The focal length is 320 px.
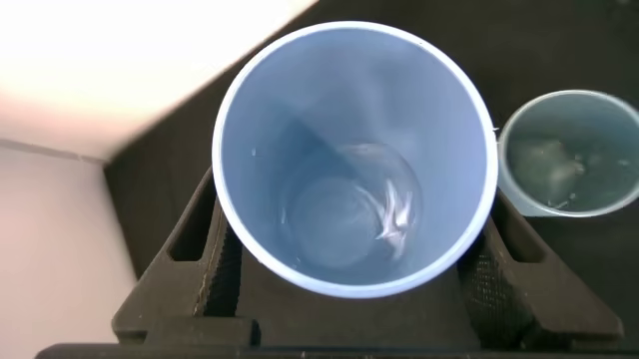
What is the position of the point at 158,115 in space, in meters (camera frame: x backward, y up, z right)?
(-0.432, 0.085, -0.209)

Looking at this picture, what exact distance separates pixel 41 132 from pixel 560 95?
1.692ft

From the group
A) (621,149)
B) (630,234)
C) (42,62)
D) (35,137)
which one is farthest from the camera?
(35,137)

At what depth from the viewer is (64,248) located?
1.214ft

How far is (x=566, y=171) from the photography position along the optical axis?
9.73 inches

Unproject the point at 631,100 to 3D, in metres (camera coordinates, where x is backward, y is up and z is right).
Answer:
(-0.248, 0.061, 0.247)

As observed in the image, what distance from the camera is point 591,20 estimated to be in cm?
26.7

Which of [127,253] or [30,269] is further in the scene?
[127,253]

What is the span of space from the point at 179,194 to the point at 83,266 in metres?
0.135

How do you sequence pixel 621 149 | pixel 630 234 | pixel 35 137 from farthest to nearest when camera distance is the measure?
pixel 35 137 > pixel 630 234 > pixel 621 149

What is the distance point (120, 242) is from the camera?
0.424 m

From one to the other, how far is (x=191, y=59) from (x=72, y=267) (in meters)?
0.277

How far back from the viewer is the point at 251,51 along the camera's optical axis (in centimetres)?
40.0

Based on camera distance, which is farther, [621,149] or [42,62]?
[42,62]

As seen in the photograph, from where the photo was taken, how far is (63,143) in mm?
413

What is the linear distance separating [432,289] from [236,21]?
344 mm

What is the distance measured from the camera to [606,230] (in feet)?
0.809

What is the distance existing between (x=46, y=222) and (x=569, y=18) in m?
0.569

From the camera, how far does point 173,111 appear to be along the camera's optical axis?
432mm

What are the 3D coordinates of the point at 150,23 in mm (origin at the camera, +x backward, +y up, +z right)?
(-327, 159, -167)

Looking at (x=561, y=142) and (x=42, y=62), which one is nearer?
(x=561, y=142)

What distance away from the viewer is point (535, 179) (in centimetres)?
25.5

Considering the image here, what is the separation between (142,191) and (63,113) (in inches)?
5.01
